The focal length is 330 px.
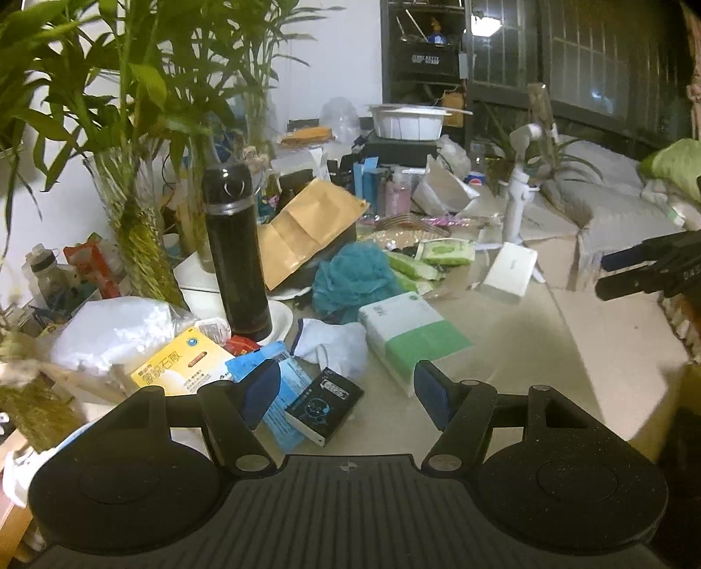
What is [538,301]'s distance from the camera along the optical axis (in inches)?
20.24

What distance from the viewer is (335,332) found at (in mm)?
388

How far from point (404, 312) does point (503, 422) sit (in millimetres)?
328

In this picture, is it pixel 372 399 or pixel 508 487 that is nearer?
pixel 508 487

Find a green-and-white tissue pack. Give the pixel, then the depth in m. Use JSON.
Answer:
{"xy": [412, 333], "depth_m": 0.378}

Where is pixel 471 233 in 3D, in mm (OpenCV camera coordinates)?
(294, -136, 721)

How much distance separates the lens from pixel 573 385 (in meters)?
0.348

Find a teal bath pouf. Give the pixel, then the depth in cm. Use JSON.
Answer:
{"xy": [355, 278], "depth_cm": 43.8}

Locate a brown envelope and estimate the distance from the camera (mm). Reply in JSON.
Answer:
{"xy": [307, 228], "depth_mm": 513}

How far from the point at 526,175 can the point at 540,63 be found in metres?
1.834

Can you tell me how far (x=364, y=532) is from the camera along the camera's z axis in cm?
4.1

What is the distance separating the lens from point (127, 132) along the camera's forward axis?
28.9cm

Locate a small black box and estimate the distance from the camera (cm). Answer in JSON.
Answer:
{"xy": [324, 405], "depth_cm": 30.5}

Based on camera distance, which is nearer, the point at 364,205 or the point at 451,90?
the point at 364,205

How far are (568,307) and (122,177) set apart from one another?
1.555 metres

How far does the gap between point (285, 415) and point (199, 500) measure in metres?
0.274

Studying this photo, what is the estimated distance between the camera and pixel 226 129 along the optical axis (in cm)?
60.3

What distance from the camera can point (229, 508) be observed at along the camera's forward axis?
44 millimetres

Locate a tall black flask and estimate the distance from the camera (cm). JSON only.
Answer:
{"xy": [237, 250], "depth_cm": 37.8}

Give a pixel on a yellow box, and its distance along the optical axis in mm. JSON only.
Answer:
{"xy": [184, 363], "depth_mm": 345}

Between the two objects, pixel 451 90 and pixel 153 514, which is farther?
pixel 451 90

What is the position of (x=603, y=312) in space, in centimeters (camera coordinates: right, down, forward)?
(116.9, 9.7, 113.4)

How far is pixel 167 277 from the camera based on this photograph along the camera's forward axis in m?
0.420
